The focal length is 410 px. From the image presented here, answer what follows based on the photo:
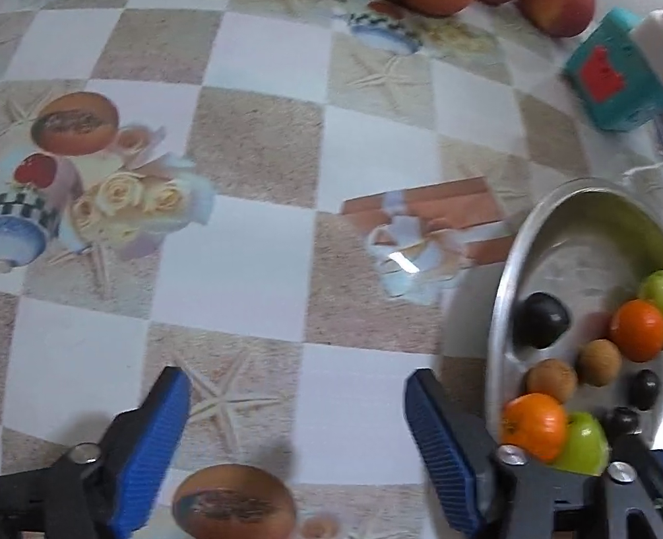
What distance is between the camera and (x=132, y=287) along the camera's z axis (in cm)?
15.8

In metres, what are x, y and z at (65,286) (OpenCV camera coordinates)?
(-0.116, 0.008, 0.150)

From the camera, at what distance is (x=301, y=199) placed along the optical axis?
0.612 feet

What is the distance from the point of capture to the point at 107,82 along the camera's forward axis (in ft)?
0.58

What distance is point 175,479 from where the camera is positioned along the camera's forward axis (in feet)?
0.47

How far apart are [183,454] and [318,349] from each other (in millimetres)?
73

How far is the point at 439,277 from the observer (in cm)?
19.4

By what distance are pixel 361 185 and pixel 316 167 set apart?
0.077 ft

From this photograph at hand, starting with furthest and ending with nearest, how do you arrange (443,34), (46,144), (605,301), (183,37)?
(443,34)
(605,301)
(183,37)
(46,144)

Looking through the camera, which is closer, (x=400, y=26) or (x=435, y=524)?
(x=435, y=524)

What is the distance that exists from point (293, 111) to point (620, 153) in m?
0.28

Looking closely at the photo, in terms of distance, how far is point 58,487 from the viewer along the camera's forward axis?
5.7 cm

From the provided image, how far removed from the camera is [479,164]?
0.716 ft

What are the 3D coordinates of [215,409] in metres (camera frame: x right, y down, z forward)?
(-0.047, 0.058, 0.154)

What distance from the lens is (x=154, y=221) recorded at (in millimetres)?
167

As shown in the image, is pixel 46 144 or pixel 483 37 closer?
pixel 46 144

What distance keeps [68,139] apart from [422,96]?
19.8cm
